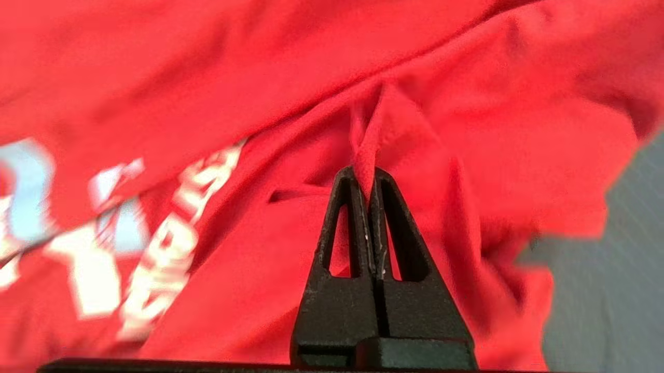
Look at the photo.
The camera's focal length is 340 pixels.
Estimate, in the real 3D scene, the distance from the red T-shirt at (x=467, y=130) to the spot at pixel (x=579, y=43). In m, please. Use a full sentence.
The direct distance between the red T-shirt at (x=467, y=130) and the spot at pixel (x=579, y=43) works out to 0.050 meters.
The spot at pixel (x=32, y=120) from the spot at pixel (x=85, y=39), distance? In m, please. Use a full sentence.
The vector from the spot at pixel (x=32, y=120) to the spot at pixel (x=85, y=39) has a length of 0.044 meters.
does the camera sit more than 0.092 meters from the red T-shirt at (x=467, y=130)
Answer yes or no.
yes
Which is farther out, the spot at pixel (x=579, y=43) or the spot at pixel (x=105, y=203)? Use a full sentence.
Seen from the camera, of the spot at pixel (x=579, y=43) and the spot at pixel (x=105, y=203) the further one is the spot at pixel (x=105, y=203).
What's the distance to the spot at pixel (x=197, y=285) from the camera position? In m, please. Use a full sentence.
The spot at pixel (x=197, y=285) is at a depth of 0.142 meters.
